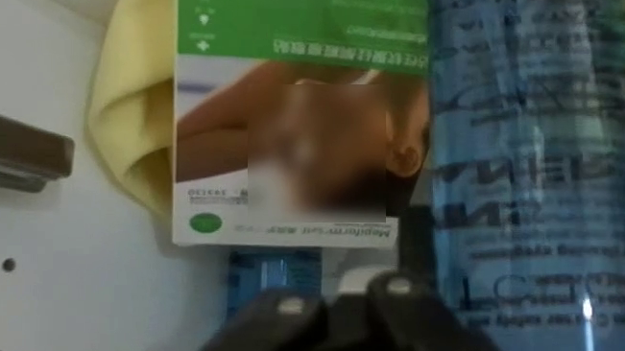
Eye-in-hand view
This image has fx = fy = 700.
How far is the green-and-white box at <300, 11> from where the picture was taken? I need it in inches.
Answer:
8.8 in
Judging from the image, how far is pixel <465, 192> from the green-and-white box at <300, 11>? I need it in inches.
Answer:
4.3 in
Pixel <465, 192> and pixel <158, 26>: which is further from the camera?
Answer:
Pixel <158, 26>
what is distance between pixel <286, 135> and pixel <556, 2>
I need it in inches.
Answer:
5.6 in
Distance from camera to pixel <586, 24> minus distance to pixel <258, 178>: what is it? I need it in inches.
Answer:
-5.7 in
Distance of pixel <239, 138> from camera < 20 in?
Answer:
Yes
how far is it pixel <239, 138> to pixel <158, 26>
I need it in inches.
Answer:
1.9 in
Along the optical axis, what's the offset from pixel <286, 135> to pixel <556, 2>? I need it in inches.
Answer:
-5.1 in
